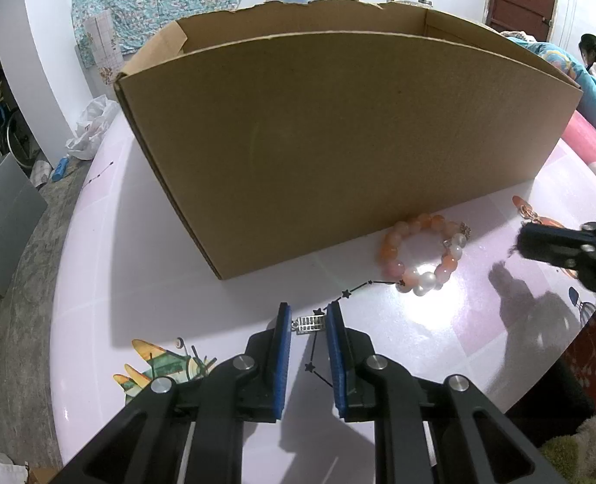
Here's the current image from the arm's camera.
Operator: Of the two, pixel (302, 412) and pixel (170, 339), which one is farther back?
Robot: pixel (170, 339)
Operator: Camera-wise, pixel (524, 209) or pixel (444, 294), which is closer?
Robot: pixel (444, 294)
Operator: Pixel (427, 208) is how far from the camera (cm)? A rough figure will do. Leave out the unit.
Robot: 15
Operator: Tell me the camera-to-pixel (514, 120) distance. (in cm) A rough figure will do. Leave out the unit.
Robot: 10
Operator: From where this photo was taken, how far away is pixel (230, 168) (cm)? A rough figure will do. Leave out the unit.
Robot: 8
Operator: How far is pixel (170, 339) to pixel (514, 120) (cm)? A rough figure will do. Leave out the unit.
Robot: 22
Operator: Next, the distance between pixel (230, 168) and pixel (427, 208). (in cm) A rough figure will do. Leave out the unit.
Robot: 12
